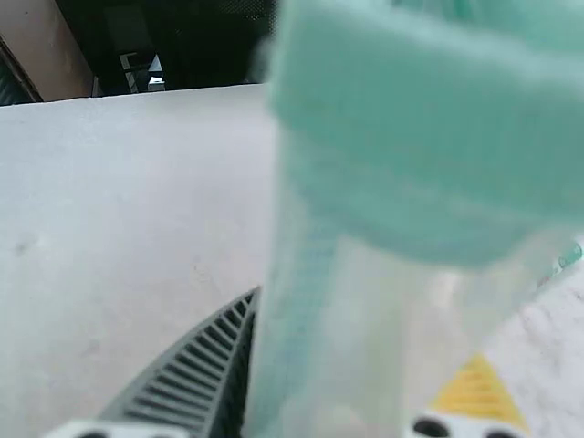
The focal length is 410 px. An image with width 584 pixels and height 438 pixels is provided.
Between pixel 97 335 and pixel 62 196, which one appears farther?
pixel 62 196

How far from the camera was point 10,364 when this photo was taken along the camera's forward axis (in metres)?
0.238

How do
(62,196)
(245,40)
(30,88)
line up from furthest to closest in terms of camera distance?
(30,88)
(245,40)
(62,196)

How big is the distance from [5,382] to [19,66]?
34.52 inches

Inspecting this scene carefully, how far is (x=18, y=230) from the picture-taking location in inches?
12.26

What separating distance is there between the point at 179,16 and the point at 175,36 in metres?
0.036

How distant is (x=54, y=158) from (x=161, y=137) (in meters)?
0.094

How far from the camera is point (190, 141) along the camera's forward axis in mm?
388

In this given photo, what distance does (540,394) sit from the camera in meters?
0.223

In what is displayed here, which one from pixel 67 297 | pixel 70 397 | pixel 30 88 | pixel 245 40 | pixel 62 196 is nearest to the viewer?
pixel 70 397

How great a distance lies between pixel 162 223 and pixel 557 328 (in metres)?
0.275

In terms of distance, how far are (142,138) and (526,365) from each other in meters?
0.355

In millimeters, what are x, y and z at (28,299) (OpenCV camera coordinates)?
(-171, 52, 269)

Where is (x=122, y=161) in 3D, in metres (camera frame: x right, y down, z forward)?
(-0.151, -0.052, 0.368)

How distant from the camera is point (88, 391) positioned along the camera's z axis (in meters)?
0.227

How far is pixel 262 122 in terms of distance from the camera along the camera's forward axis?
409mm

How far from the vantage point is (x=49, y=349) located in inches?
9.64

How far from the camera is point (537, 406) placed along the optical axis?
0.717 feet

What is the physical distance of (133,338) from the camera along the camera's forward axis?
24.9 cm

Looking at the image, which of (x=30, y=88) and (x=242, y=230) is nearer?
(x=242, y=230)

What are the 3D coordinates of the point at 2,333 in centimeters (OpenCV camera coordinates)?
(-17.7, 7.0, 25.2)

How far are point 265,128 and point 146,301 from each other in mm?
207

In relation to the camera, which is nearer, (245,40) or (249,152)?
(249,152)
